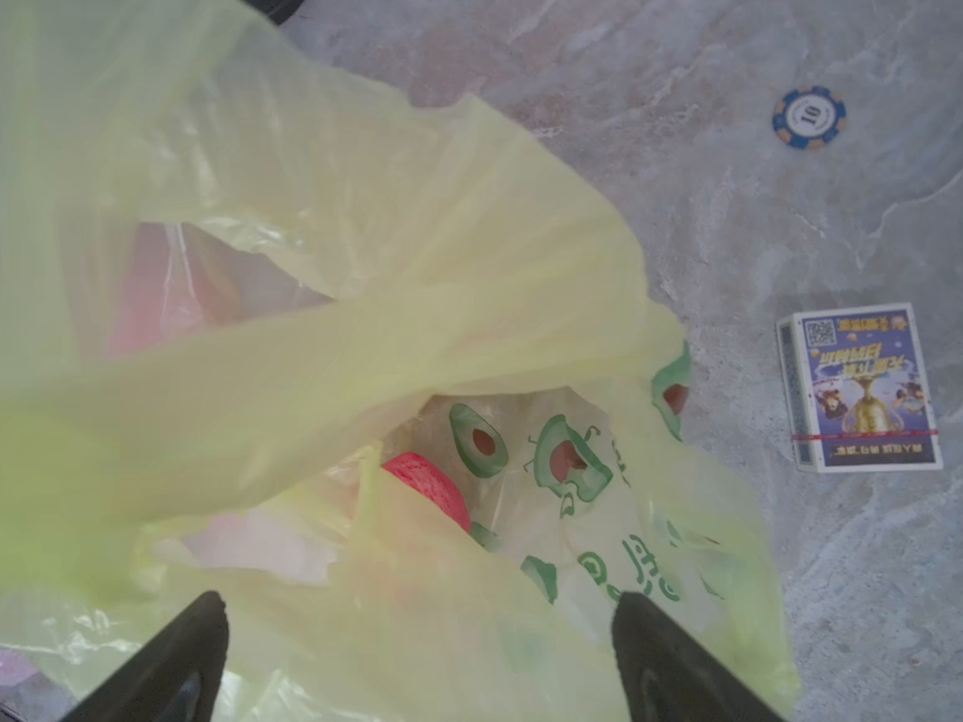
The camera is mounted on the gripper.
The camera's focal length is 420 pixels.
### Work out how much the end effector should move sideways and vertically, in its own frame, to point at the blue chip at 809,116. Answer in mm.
right by 264 / up by 106

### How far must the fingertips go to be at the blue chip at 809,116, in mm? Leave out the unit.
390

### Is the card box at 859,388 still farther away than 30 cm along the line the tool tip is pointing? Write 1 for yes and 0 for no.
0

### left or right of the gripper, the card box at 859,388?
right

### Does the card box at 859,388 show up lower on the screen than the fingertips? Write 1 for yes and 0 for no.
0

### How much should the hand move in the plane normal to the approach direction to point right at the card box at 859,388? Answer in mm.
right by 255 / down by 29

